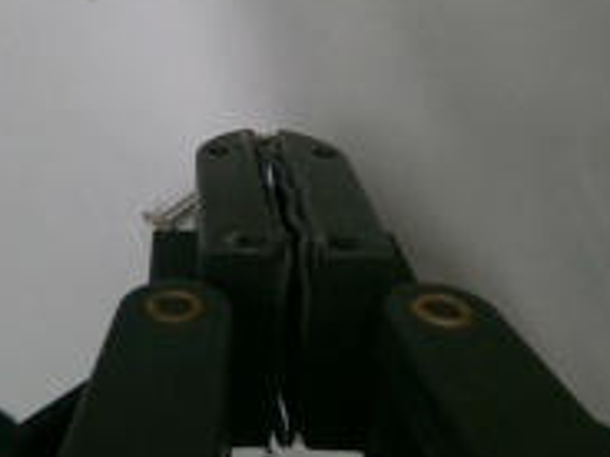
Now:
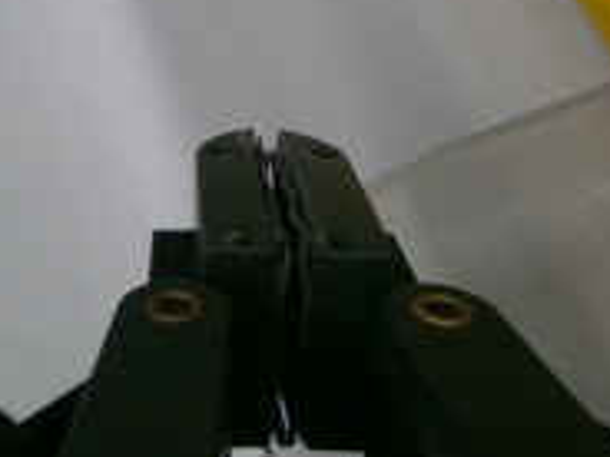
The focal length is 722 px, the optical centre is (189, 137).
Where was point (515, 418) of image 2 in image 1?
on the gripper
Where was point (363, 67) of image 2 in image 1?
out of view
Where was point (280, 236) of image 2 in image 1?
on the gripper
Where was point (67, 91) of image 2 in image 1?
out of view
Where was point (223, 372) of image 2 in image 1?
on the gripper
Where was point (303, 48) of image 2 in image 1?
out of view
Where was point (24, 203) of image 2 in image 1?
out of view
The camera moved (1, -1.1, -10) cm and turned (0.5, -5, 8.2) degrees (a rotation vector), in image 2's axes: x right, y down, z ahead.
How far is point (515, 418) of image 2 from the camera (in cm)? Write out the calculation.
Match in image 1: it moves with the camera, so can't triangulate
Estimated depth ≈ 5.5 cm
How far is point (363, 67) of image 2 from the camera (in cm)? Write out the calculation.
Match in image 1: out of view, so can't triangulate
Estimated depth ≈ 22.3 cm
